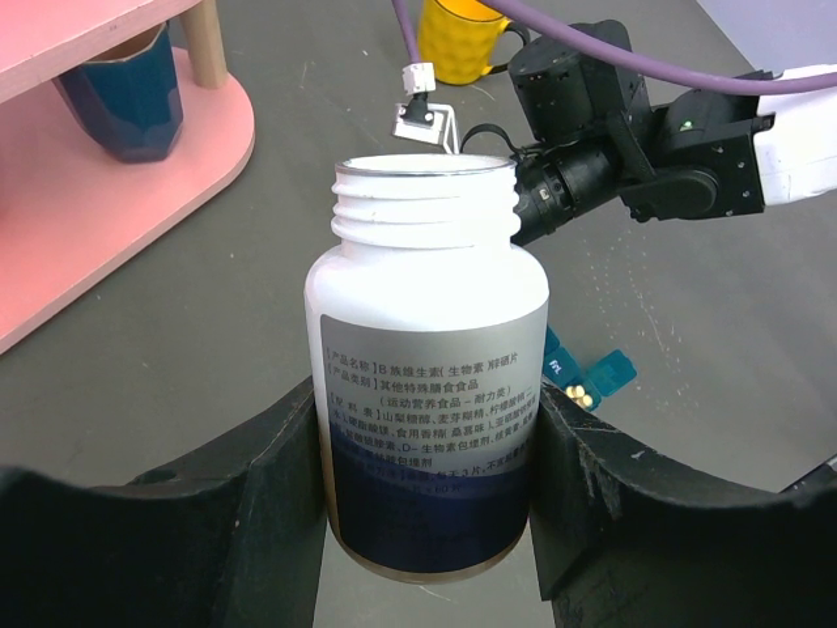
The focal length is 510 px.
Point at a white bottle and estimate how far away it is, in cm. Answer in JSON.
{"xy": [425, 308], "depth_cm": 8.5}
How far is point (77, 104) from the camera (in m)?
0.350
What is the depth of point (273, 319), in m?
0.421
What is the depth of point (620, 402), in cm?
45.7
